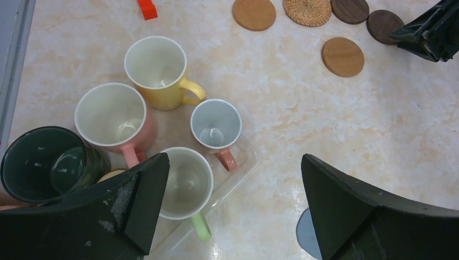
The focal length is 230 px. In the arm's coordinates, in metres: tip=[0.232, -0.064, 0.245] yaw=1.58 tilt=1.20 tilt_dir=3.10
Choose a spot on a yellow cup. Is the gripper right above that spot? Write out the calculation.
Yellow cup: at (155, 58)
Going straight down, the gripper lands at: (215, 190)
Gap right in the image ≈ -0.097 m
Gap up in the image ≈ 0.185 m
Image right, in the arm's axes = (cos(yaw), sin(yaw)) = (cos(1.58), sin(1.58)) = (-0.009, 1.000)
Image up, in the arm's axes = (-sin(yaw), cos(yaw)) = (-1.000, -0.009)
Move = gap right * image right + gap up * image up = -0.097 * (-0.009, 1.000) + 0.185 * (-1.000, -0.009) = (-0.184, -0.099) m
Goal = tip + move = (0.232, -0.064) + (-0.184, -0.099) = (0.048, -0.163) m
Length of the move = sqrt((-0.184)^2 + (-0.099)^2) = 0.209 m
Lined up (within 0.02 m)? 0.209 >= 0.02, so no
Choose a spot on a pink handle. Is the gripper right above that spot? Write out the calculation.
Pink handle: at (223, 155)
Going straight down, the gripper lands at: (215, 190)
Gap right in the image ≈ 0.007 m
Gap up in the image ≈ 0.040 m
Image right, in the arm's axes = (cos(yaw), sin(yaw)) = (cos(1.58), sin(1.58)) = (-0.009, 1.000)
Image up, in the arm's axes = (-sin(yaw), cos(yaw)) = (-1.000, -0.009)
Move = gap right * image right + gap up * image up = 0.007 * (-0.009, 1.000) + 0.040 * (-1.000, -0.009) = (-0.040, 0.007) m
Goal = tip + move = (0.232, -0.064) + (-0.040, 0.007) = (0.192, -0.057) m
Length of the move = sqrt((-0.040)^2 + 0.007^2) = 0.041 m
Lined up (within 0.02 m)? 0.041 >= 0.02, so no
